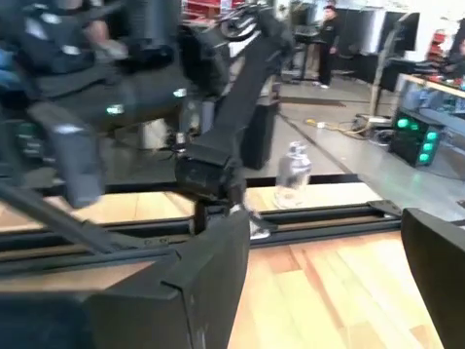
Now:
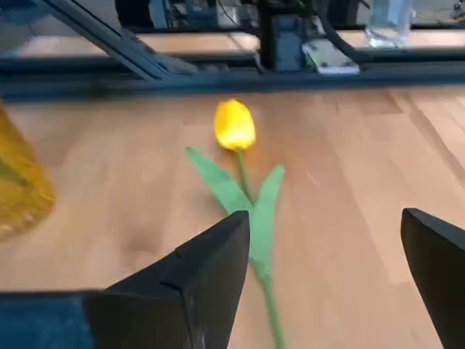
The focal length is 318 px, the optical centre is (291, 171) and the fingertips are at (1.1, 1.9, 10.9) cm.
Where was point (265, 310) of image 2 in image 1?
out of view
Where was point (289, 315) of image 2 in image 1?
out of view
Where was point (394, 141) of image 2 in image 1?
[294, 298]
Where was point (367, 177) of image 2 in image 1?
[274, 335]
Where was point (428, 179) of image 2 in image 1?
[316, 331]
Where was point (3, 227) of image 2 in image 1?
out of view
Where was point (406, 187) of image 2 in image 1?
[301, 340]
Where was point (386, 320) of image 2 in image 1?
out of view
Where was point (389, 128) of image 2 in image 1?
[291, 285]
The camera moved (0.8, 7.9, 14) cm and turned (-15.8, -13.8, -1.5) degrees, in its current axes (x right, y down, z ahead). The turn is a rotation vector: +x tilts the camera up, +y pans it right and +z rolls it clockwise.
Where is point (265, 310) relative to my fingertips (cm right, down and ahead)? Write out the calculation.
Same point in image 1: out of view, so can't triangulate
Estimated depth: about 18.0 cm
Right of the camera = (x - centre x) * depth / focal length = (265 - 291) * 18.0 / 318 = -1.5 cm
Down from the camera = (y - centre y) * depth / focal length = (310 - 171) * 18.0 / 318 = 7.9 cm
From the fingertips = (right, down, depth) - fingertips = (-1.5, 7.9, 18.0) - (1.1, 1.9, 10.9) = (-2.6, 6.0, 7.1) cm
Would the fingertips close on that exact spot? no
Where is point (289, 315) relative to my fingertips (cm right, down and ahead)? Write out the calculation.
Same point in image 1: out of view, so can't triangulate
Estimated depth: about 17.8 cm
Right of the camera = (x - centre x) * depth / focal length = (289 - 291) * 17.8 / 318 = -0.1 cm
Down from the camera = (y - centre y) * depth / focal length = (315 - 171) * 17.8 / 318 = 8.1 cm
From the fingertips = (right, down, depth) - fingertips = (-0.1, 8.1, 17.8) - (1.1, 1.9, 10.9) = (-1.2, 6.2, 6.9) cm
Would the fingertips close on that exact spot? no
